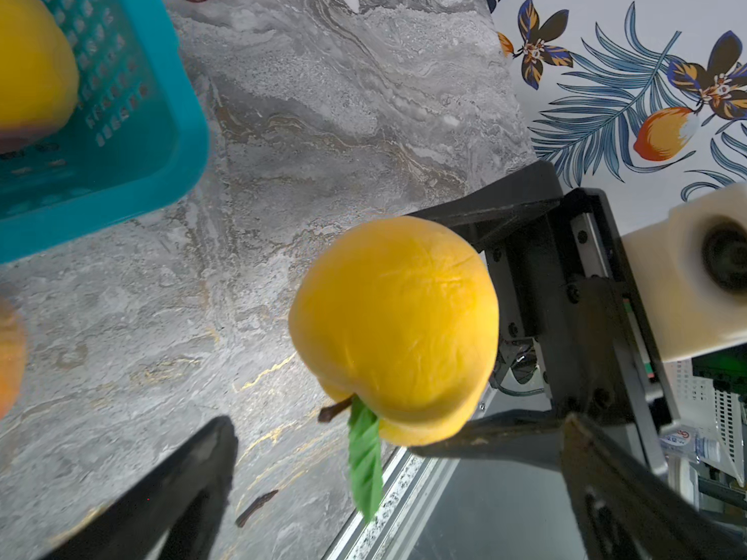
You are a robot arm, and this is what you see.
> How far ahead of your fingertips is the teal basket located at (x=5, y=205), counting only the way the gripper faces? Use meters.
0.112
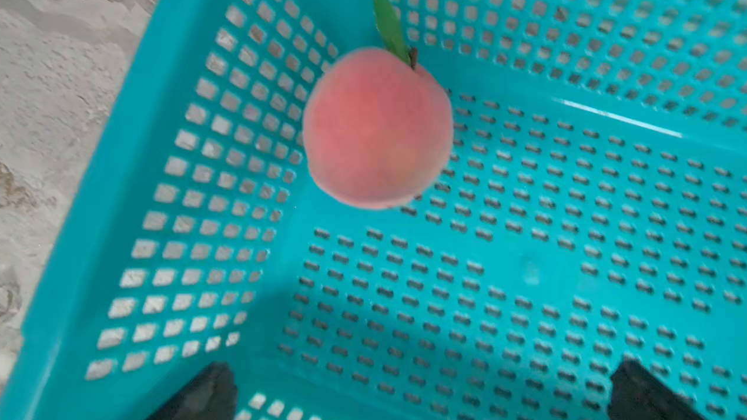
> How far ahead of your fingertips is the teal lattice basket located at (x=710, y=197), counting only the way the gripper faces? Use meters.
0.125
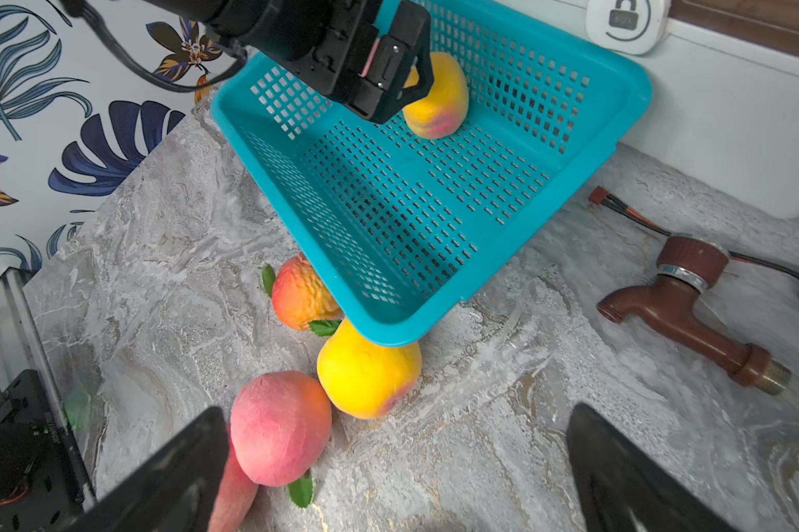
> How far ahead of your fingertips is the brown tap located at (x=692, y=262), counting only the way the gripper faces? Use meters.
0.150
